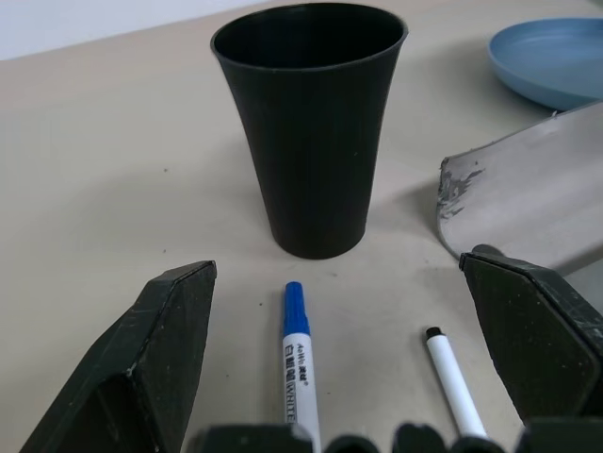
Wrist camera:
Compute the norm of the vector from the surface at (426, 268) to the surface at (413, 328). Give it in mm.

Roughly 36 mm.

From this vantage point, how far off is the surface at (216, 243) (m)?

Roughly 0.210 m.

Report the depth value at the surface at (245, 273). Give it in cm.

Estimated at 19.4 cm.

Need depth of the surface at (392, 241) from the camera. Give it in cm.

It's roughly 20.3 cm from the lens.

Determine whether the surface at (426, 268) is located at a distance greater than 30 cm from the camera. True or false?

false

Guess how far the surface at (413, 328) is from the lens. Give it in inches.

Approximately 6.6 in.

